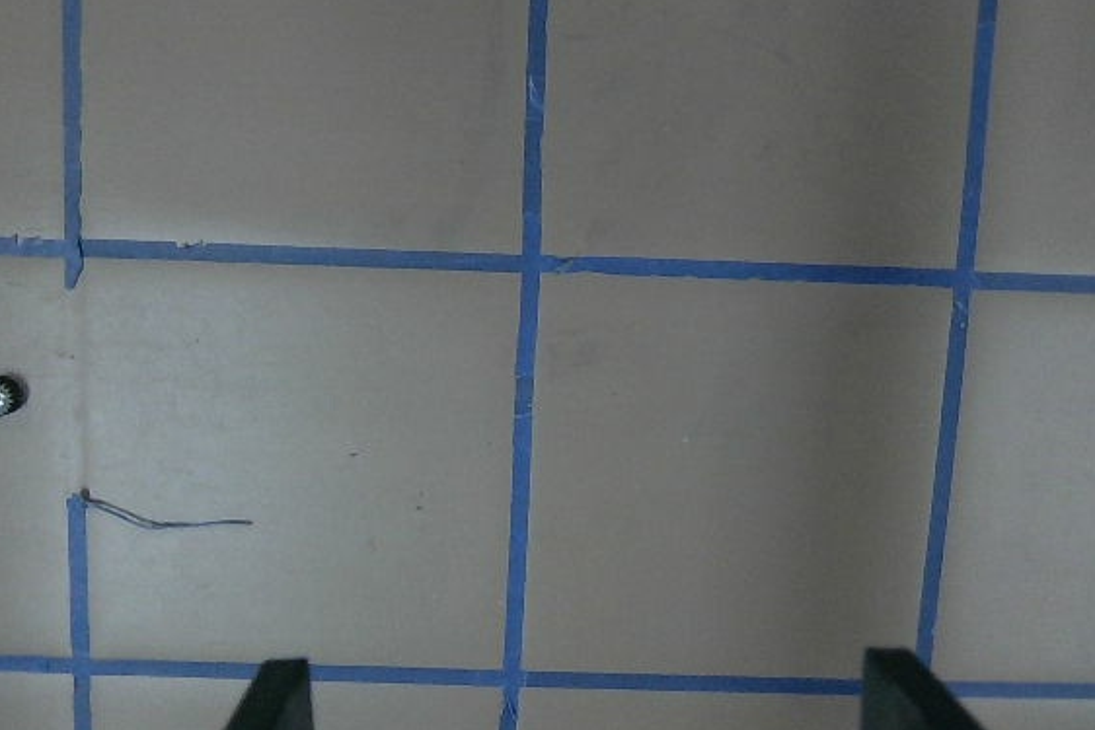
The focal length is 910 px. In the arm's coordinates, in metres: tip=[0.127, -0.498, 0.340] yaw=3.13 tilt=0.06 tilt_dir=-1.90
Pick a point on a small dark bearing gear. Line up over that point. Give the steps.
Small dark bearing gear: at (0, 396)
Going straight down, the gripper lands at: (527, 416)
Offset right in the image: about -0.285 m
Offset up in the image: about 0.019 m
Image right, in the arm's axes = (cos(yaw), sin(yaw)) = (cos(3.13), sin(3.13)) = (-1.000, 0.012)
Image up, in the arm's axes = (-sin(yaw), cos(yaw)) = (-0.012, -1.000)
Move = offset right * image right + offset up * image up = -0.285 * (-1.000, 0.012) + 0.019 * (-0.012, -1.000) = (0.285, -0.022) m
Target = tip + move = (0.127, -0.498) + (0.285, -0.022) = (0.412, -0.520) m
Length of the move = sqrt(0.285^2 + (-0.022)^2) = 0.286 m
Already lined up (within 0.02 m)? 0.286 >= 0.02, so no
